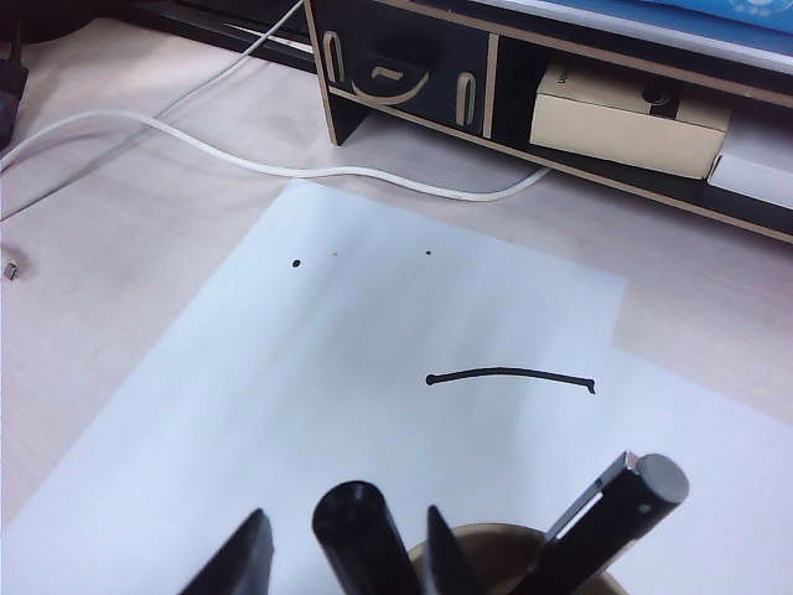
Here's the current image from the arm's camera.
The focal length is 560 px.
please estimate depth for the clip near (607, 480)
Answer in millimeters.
119
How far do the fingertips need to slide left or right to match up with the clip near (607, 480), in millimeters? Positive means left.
-51
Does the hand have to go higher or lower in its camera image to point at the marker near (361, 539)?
down
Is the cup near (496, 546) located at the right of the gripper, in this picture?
Yep.
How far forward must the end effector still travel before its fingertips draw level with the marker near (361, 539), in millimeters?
6
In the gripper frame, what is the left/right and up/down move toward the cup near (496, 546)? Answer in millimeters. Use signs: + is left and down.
(-33, 53)
